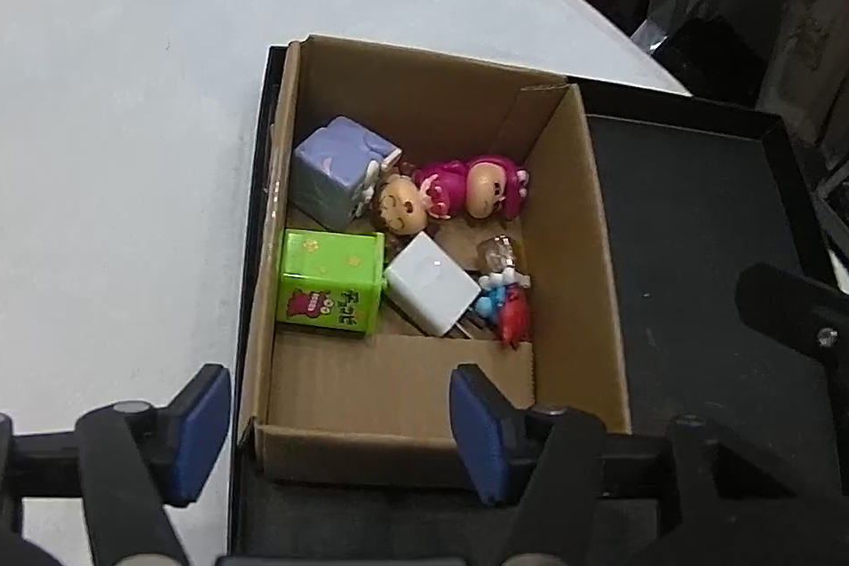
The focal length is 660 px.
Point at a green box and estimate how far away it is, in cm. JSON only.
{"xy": [330, 283], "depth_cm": 30.4}
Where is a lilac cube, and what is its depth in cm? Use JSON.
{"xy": [342, 167], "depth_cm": 33.7}
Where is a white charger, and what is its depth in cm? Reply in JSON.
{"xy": [432, 287], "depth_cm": 33.7}
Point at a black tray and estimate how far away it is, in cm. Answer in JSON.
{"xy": [697, 207], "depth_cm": 42.3}
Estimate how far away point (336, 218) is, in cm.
35.3
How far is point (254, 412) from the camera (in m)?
0.23
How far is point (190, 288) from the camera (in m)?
0.35
